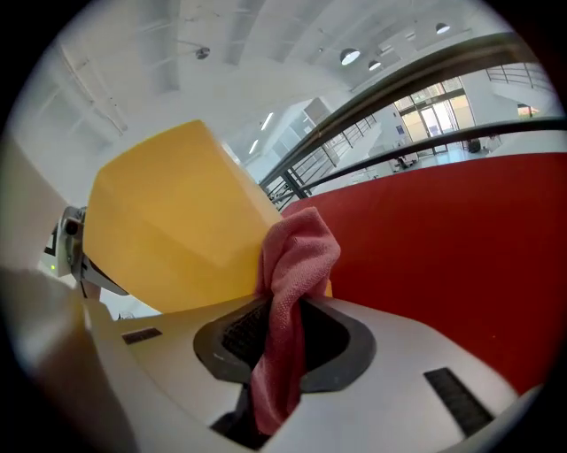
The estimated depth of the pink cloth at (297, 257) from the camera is 0.109 metres.
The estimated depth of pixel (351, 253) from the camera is 0.259 metres.
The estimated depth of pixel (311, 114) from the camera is 3.748 metres.
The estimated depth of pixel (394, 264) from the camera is 0.178 metres.
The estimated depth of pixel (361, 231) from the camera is 0.278 metres.
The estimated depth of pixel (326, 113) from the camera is 3.514 metres.
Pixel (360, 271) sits 0.216 metres from the camera.
